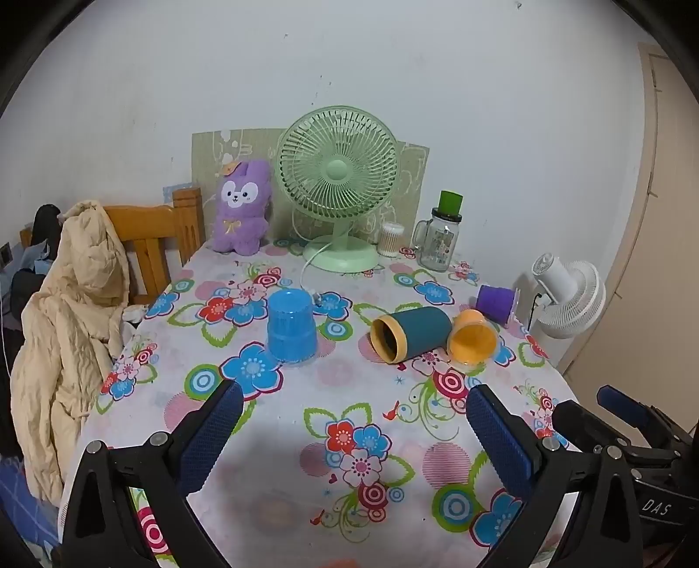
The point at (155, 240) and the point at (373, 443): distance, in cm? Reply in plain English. Best guess: 72.6 cm.
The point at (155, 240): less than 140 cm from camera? yes
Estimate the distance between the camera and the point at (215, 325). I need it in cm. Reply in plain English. Estimated at 37.4 cm.
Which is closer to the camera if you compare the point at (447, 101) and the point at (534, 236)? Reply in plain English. The point at (447, 101) is closer.
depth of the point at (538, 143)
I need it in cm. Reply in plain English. 55.9 cm.
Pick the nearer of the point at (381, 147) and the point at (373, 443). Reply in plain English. The point at (373, 443) is nearer the lens.
